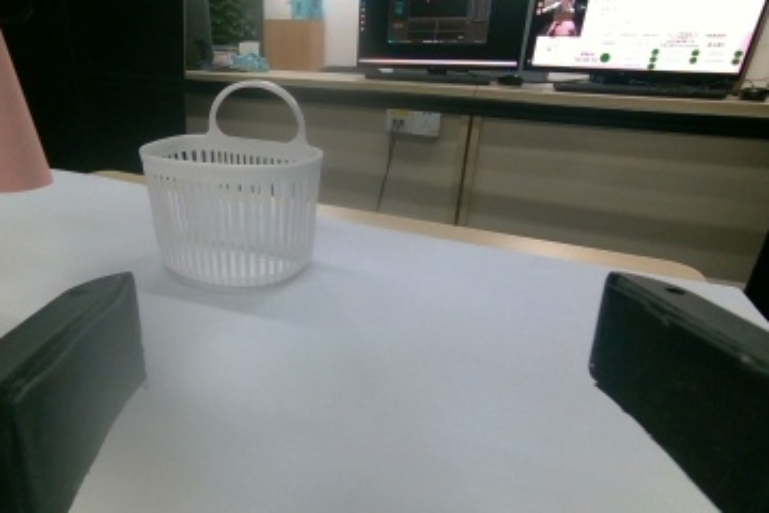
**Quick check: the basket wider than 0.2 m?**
No.

